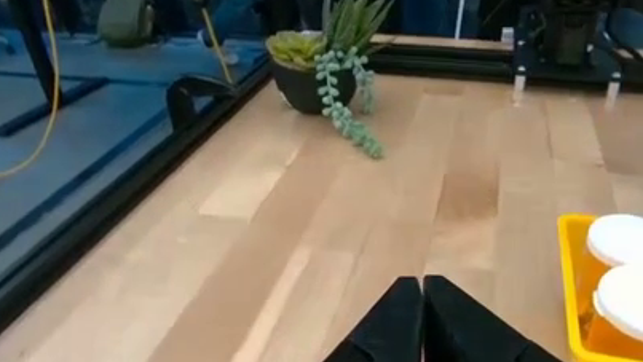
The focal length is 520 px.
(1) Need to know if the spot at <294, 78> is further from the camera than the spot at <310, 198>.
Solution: Yes.
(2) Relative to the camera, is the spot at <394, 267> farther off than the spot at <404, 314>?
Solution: Yes.
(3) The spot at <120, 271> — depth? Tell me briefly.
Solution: About 36.7 cm from the camera.
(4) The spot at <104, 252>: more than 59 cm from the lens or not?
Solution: No.
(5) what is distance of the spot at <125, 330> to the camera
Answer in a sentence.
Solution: Its depth is about 31.6 cm.
